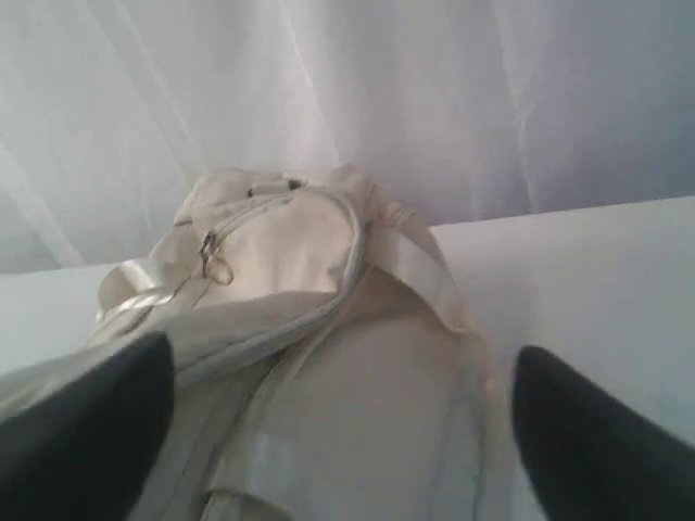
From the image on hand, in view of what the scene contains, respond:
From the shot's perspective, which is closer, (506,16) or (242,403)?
(242,403)

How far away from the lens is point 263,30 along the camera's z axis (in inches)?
26.44

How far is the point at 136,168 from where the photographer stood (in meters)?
0.847

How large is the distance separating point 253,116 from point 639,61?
0.480 meters

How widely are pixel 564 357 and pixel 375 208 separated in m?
0.206

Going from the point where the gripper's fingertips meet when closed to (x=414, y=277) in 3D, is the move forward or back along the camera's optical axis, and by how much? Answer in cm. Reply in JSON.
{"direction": "forward", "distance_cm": 29.4}

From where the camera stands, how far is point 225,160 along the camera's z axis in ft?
2.628

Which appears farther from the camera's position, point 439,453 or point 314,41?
point 314,41

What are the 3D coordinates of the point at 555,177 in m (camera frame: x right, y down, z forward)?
(0.276, -0.079, 0.709)

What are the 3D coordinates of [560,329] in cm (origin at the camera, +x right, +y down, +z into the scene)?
(19.5, 8.4, 49.0)

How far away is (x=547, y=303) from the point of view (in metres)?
0.524

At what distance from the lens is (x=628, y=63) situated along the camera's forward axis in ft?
2.006

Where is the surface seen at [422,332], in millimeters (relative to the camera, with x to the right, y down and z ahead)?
(62, 77, 430)

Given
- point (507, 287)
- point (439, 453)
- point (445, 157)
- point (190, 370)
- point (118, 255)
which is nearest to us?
point (190, 370)

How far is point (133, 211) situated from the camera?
903 millimetres

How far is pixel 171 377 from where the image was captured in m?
0.119

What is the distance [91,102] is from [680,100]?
77.8 cm

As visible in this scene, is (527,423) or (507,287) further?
(507,287)

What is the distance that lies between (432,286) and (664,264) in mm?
267

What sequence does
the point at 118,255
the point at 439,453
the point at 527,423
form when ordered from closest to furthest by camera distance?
the point at 527,423 → the point at 439,453 → the point at 118,255

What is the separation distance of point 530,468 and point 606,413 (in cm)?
2.8

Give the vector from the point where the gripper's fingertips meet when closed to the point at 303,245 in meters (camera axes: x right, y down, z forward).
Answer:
(-0.034, -0.025, 0.311)

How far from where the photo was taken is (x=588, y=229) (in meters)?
0.614

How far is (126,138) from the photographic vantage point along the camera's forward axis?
2.680ft

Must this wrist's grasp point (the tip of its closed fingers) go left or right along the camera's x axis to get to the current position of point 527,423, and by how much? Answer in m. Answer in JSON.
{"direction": "right", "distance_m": 0.038}

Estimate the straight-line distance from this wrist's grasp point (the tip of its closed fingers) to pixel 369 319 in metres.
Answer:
0.293

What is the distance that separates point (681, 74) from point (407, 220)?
39.9 cm
